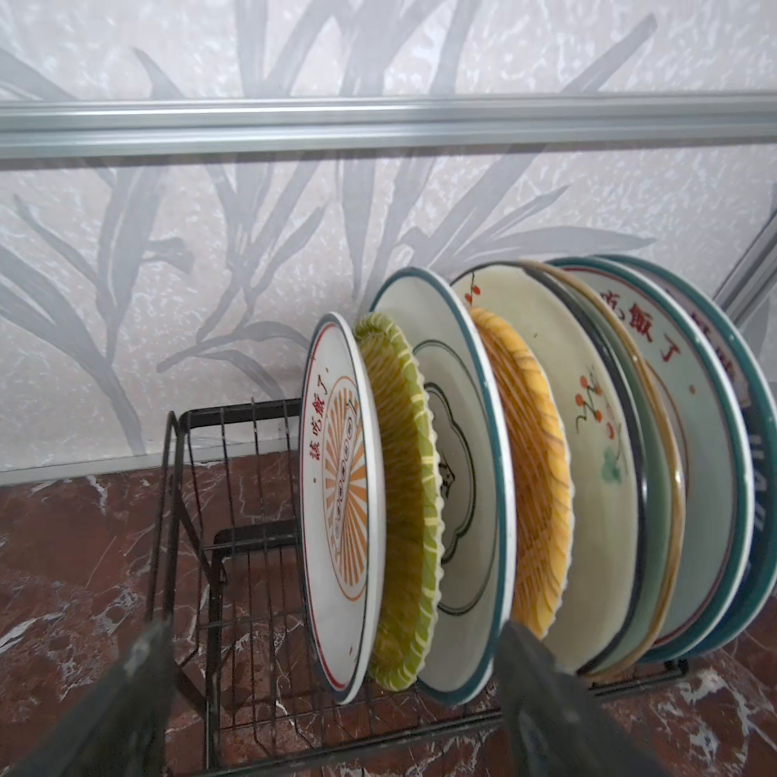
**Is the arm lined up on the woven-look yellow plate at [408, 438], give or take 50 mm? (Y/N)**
Y

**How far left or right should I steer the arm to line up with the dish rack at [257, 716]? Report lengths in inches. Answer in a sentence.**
To line the gripper up with the dish rack at [257, 716], it needs to move 2.8 in left.

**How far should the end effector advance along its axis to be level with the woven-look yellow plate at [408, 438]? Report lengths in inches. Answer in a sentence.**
Looking down the gripper's axis, the fingertips are behind the woven-look yellow plate at [408, 438] by 3.6 in.

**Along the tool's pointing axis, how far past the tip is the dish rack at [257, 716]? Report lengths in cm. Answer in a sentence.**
The along-axis distance from the fingertips to the dish rack at [257, 716] works out to 17.7 cm.

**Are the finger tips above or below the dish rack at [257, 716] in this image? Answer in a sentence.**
The finger tips appear above the dish rack at [257, 716] in the image.

